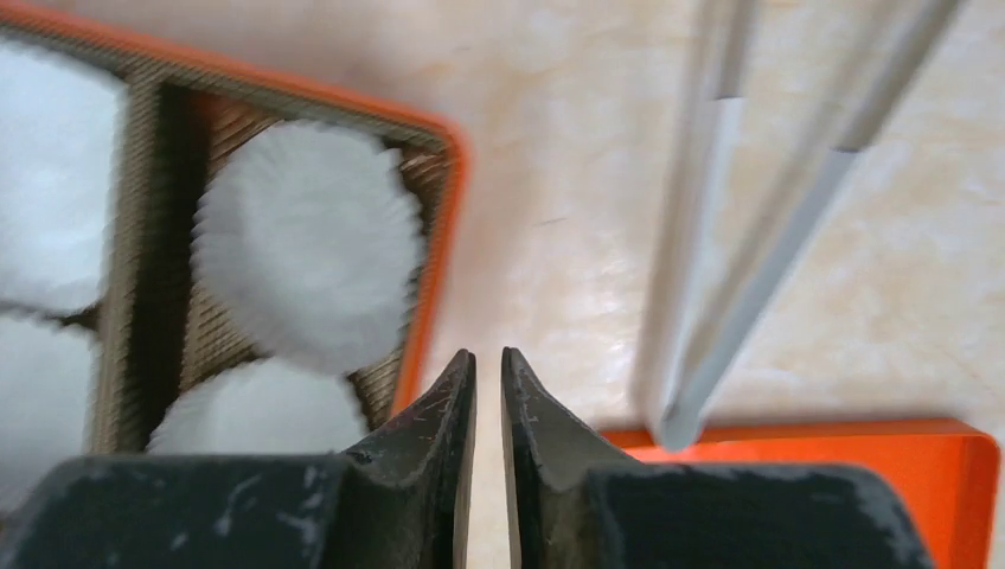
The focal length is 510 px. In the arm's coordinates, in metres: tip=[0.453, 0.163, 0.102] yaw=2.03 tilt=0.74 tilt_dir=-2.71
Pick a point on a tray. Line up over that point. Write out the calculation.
Tray: pixel (936, 459)
Going straight down, the gripper lands at: (488, 310)
Offset right in the image ≈ 0.221 m
Offset up in the image ≈ -0.075 m
Image right, in the arm's axes = (cos(yaw), sin(yaw)) = (cos(2.03), sin(2.03)) = (-0.443, 0.896)
Image up, in the arm's axes = (-sin(yaw), cos(yaw)) = (-0.896, -0.443)
Move = offset right × image right + offset up × image up = 0.221 × (-0.443, 0.896) + (-0.075) × (-0.896, -0.443) = (-0.031, 0.231) m
Target = tip + move = (0.453, 0.163) + (-0.031, 0.231) = (0.422, 0.394) m
Length of the move = √((-0.031)² + 0.231²) = 0.233 m
Lined up already (within 0.02 m)? 0.233 ≥ 0.02, so no
